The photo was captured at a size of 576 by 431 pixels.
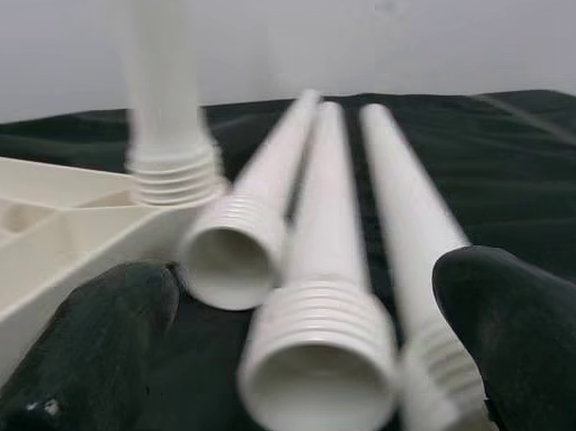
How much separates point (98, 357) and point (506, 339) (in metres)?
0.064

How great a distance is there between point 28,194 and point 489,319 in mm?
264

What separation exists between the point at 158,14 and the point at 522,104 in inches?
16.11

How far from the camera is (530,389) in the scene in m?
0.068

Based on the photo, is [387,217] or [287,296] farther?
[387,217]

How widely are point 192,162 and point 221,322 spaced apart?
8.6cm

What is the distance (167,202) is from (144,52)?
6.8 cm

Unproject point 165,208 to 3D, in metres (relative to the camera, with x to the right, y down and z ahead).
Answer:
(-0.058, -0.003, 0.211)

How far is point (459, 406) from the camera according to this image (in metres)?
0.097

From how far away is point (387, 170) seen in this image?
0.263 meters

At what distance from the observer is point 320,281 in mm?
135

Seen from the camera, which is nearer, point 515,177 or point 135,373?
point 135,373

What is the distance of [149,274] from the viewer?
0.281ft

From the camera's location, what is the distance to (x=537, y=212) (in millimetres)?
246

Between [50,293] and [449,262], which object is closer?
[449,262]

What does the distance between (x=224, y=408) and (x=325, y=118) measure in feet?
1.042

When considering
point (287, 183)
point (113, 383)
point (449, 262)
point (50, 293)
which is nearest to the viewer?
point (113, 383)

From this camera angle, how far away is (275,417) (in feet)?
0.405

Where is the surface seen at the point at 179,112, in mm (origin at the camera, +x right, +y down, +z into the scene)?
(-52, -49, 214)

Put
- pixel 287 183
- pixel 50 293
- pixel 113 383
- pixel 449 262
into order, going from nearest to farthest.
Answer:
pixel 113 383 < pixel 449 262 < pixel 50 293 < pixel 287 183

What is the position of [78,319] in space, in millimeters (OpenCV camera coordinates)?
(-31, 16, 65)

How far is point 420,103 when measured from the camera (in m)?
0.481

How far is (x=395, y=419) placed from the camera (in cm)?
12.8
